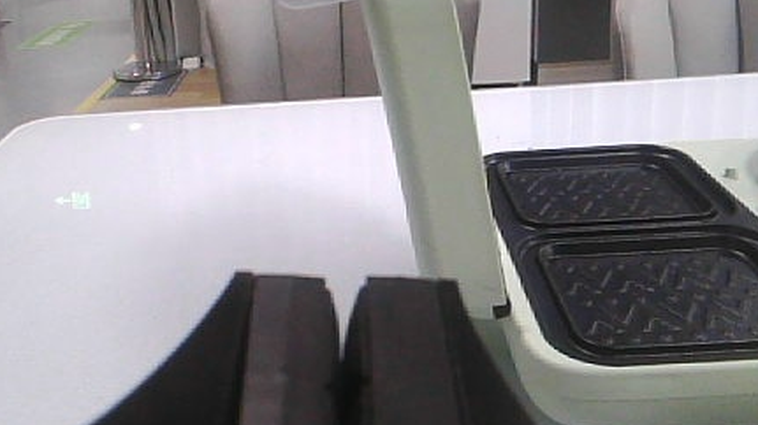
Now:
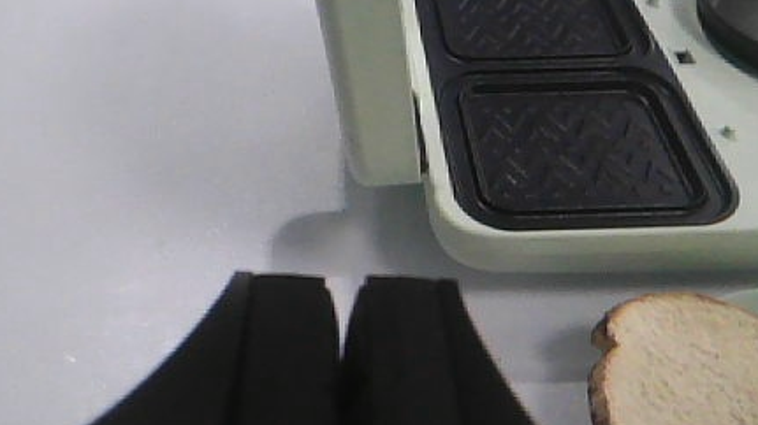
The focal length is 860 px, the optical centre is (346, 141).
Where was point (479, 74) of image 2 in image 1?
[557, 237]
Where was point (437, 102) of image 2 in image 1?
[514, 261]
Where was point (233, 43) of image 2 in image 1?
[298, 251]
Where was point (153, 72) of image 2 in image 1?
[218, 278]
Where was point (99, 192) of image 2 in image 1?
hidden
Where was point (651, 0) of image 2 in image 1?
[729, 172]
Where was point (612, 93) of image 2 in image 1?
[705, 250]
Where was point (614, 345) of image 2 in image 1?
out of view
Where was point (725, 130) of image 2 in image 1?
out of view
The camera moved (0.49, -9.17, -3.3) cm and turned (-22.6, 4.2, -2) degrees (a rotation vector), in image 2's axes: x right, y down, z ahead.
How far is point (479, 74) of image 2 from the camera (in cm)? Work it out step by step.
Match in image 1: (557, 237)
Lens distortion: small
Without the rotation = (557, 237) rotated by (22.6, -4.2, 2) degrees = (499, -102)
Shift in y = -102 − 74 = -176 px
Pixels from centre = -102 − 141 = -243 px
Depth = (focal length × move down − pixels from centre × move ahead) ÷ shift = (860 × (-9.17) − (-243) × (-3.3)) ÷ (-176) = (-7886.2 − 801.9) ÷ (-176) = -8688.1 ÷ (-176) = 49.4 cm
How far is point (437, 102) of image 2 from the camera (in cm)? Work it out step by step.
Match in image 1: (514, 261)
Lens distortion: small
Without the rotation = (514, 261) rotated by (22.6, -4.2, 2) degrees = (453, -79)
Shift in y = -79 − 102 = -181 px
Pixels from centre = -79 − 141 = -220 px
Depth = (focal length × move down − pixels from centre × move ahead) ÷ shift = (860 × (-9.17) − (-220) × (-3.3)) ÷ (-181) = (-7886.2 − 726) ÷ (-181) = -8612.2 ÷ (-181) = 47.6 cm
